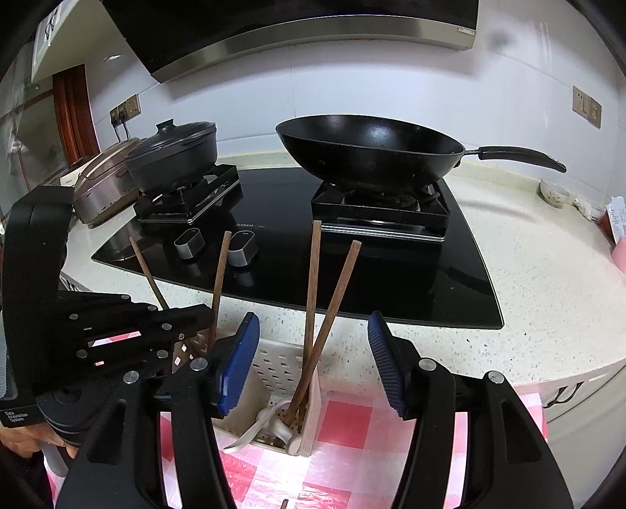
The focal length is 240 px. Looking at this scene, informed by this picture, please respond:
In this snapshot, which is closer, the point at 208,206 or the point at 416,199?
the point at 416,199

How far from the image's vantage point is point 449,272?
0.935ft

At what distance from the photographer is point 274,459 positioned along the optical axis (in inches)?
8.27

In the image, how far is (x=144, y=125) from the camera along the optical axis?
709mm

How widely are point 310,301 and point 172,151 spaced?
0.421 m

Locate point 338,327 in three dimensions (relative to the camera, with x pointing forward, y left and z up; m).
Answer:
(0.246, -0.025, -0.072)

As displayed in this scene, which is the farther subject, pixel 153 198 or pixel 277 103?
pixel 277 103

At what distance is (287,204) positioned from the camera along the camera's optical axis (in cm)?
46.0

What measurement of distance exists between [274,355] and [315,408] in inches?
2.77

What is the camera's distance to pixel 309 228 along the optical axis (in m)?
0.391

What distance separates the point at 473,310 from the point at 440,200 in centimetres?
17.8

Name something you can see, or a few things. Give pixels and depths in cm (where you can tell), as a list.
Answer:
- range hood (273, 23)
- white spoon (273, 424): 17.7 cm
- pale speckled counter (548, 294)
- rice cooker (102, 188)
- black glass hob (391, 274)
- lidded dark pot (171, 156): 38.3 cm

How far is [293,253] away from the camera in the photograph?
343mm

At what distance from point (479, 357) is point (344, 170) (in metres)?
0.263

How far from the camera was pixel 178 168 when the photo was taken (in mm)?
409

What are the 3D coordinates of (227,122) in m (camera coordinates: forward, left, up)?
(0.660, 0.283, 0.445)

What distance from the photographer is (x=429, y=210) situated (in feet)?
1.068
